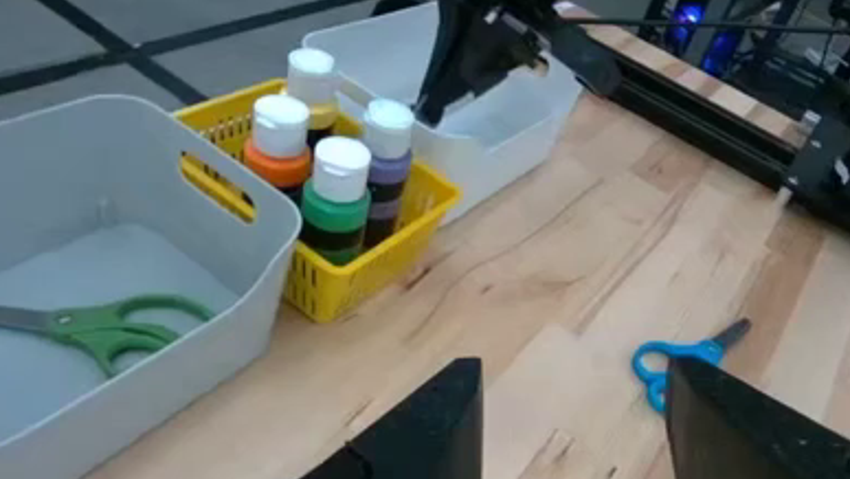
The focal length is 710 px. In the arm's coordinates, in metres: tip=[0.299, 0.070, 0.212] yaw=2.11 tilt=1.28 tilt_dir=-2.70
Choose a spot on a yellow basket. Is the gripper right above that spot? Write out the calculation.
Yellow basket: pixel (328, 286)
Going straight down, the gripper lands: below the picture
Error right in the picture ≈ -0.063 m
Error up in the picture ≈ 0.209 m
Picture right, in the arm's axes = (cos(yaw), sin(yaw)) = (cos(2.11), sin(2.11)) = (-0.513, 0.858)
Picture up, in the arm's axes = (-sin(yaw), cos(yaw)) = (-0.858, -0.513)
Move = error right × picture right + error up × picture up = -0.063 × (-0.513, 0.858) + 0.209 × (-0.858, -0.513) = (-0.147, -0.161) m
Goal = tip + move = (0.299, 0.070) + (-0.147, -0.161) = (0.152, -0.091) m
Length of the move = √((-0.147)² + (-0.161)²) = 0.218 m
Lined up (within 0.02 m)? 0.218 ≥ 0.02, so no
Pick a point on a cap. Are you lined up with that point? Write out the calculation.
Cap: pixel (343, 154)
Going straight down, the gripper lands: below the picture
Error right in the picture ≈ -0.068 m
Error up in the picture ≈ 0.234 m
Picture right, in the arm's axes = (cos(yaw), sin(yaw)) = (cos(2.11), sin(2.11)) = (-0.513, 0.858)
Picture up, in the arm's axes = (-sin(yaw), cos(yaw)) = (-0.858, -0.513)
Move = error right × picture right + error up × picture up = -0.068 × (-0.513, 0.858) + 0.234 × (-0.858, -0.513) = (-0.166, -0.178) m
Goal = tip + move = (0.299, 0.070) + (-0.166, -0.178) = (0.133, -0.108) m
Length of the move = √((-0.166)² + (-0.178)²) = 0.243 m
Lined up (within 0.02 m)? 0.243 ≥ 0.02, so no
